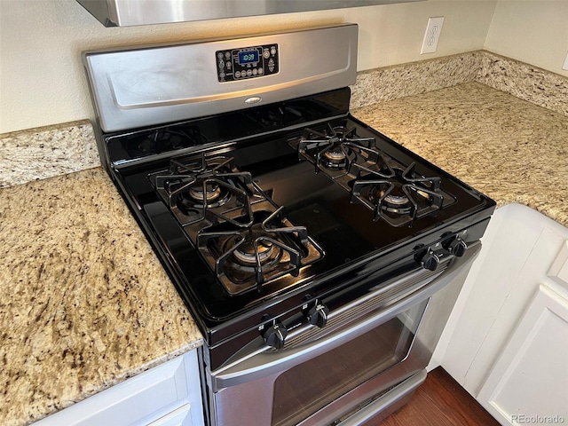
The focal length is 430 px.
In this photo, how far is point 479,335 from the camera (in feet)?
4.28

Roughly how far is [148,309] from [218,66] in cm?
59

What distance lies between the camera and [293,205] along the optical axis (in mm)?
933

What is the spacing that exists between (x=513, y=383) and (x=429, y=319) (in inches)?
15.2

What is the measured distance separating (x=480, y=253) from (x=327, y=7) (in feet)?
2.55

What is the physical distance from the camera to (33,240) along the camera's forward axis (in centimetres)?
84

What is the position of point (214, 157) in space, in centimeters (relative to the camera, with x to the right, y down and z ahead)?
(-18, -14, 108)

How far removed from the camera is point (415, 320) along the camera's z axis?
1.10m

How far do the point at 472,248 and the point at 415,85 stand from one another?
2.35ft

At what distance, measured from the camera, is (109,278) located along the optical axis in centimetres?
76

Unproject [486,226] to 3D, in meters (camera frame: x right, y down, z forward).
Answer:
(0.50, 0.03, 1.06)

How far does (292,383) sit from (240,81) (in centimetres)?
71

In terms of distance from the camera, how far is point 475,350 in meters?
1.34

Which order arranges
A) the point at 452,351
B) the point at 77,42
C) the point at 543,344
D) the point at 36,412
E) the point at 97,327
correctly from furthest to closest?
1. the point at 452,351
2. the point at 543,344
3. the point at 77,42
4. the point at 97,327
5. the point at 36,412

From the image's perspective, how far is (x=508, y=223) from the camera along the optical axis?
1.11 meters

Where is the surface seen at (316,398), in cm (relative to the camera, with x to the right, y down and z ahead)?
(8, 43, 101)

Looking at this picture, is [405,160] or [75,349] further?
[405,160]

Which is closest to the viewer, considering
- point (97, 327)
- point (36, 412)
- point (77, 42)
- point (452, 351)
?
point (36, 412)

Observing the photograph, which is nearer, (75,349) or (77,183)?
(75,349)

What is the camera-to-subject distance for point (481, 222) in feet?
3.31

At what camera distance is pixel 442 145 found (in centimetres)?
123

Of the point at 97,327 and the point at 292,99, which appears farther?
the point at 292,99

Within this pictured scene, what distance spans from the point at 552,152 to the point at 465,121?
0.27 meters
